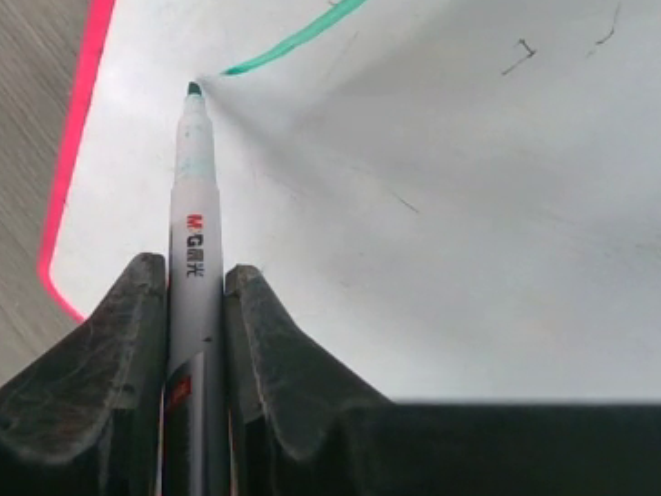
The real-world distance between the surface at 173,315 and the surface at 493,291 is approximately 0.093 m.
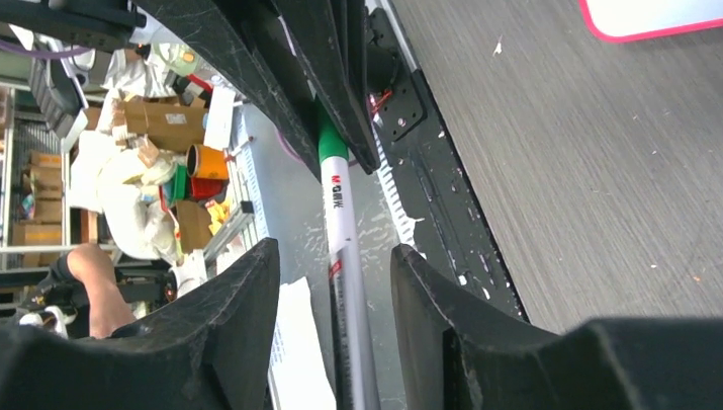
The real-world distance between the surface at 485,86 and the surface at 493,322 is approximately 0.466 m.
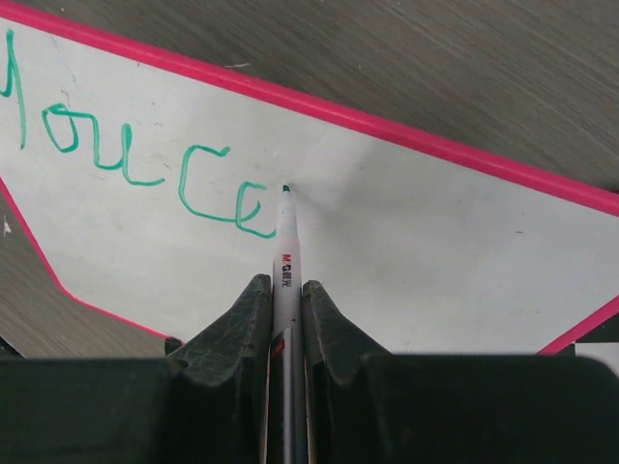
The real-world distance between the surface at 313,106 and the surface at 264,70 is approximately 0.258 m.
